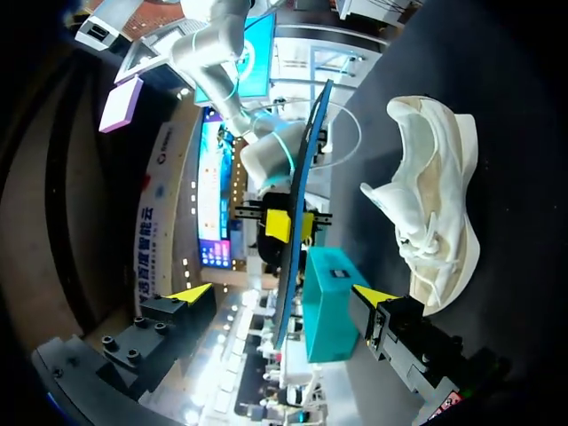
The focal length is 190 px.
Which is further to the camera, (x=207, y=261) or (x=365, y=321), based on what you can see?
(x=207, y=261)

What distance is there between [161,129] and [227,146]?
2471 mm

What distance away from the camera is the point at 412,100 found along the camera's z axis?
145mm

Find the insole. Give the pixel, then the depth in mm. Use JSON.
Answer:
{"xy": [301, 204], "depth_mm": 136}

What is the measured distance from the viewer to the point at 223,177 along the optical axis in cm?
629.8

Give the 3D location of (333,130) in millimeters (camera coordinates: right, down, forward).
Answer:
(283, -489, 944)

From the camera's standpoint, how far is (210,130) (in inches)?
229.86

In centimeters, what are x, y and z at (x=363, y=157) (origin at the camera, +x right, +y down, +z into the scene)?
(26.0, -19.3, 54.5)

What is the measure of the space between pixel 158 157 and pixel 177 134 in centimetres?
94.8

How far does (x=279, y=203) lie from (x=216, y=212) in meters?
6.669

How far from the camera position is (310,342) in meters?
0.575

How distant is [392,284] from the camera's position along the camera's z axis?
0.339 meters

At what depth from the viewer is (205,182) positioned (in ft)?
20.479

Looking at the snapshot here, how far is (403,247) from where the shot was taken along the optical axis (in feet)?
0.625

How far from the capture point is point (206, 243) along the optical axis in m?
6.637

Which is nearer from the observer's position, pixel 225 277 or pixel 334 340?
pixel 334 340

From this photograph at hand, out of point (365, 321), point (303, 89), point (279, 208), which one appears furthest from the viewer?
point (303, 89)

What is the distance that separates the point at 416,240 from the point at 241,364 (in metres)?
6.292
